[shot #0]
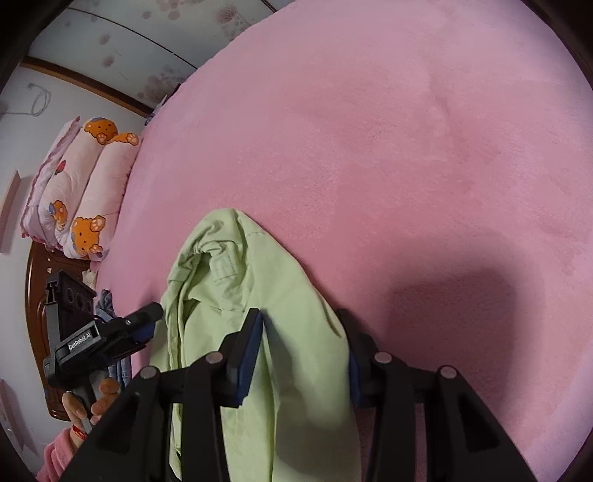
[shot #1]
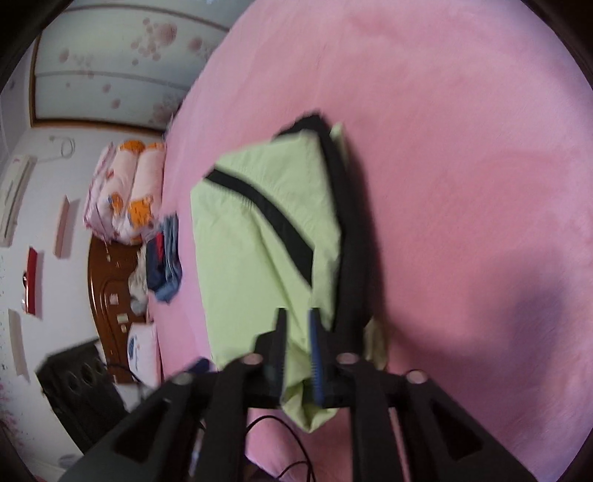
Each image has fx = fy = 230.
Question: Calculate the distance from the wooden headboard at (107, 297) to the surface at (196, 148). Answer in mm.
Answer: 1357mm

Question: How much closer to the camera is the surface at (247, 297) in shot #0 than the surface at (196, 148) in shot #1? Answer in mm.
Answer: 467mm

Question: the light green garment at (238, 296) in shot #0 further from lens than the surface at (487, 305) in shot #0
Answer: Yep

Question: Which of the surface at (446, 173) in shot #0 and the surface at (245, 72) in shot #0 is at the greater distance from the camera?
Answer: The surface at (245, 72) in shot #0

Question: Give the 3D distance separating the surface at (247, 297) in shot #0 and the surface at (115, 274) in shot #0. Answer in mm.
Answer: 644mm

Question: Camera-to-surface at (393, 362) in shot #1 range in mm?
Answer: 144mm

